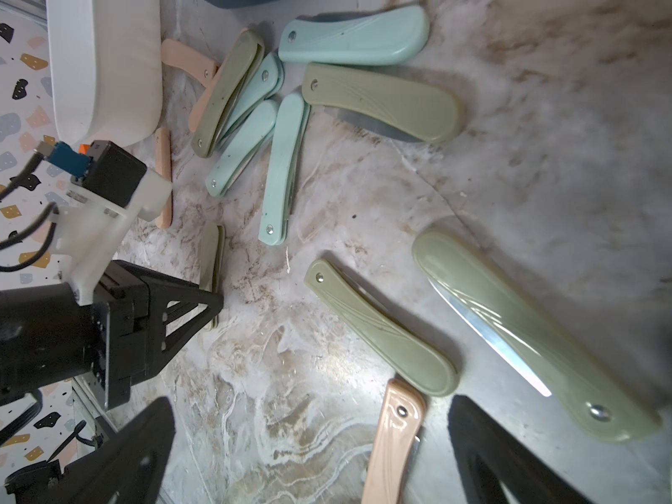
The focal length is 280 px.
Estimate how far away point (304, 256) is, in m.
0.20
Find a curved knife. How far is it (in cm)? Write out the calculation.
Position in the image: (499, 310)
Opposite edges: (510, 363), (552, 317)
Apparent size = √((552 − 510)² + (363 − 317)²) = 62 px
Physical size ≈ 2.6 cm
Depth = focal length × physical size / apparent size = 280 × 2.6 / 62 = 11.7 cm
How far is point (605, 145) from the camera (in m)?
0.10
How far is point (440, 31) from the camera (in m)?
0.13
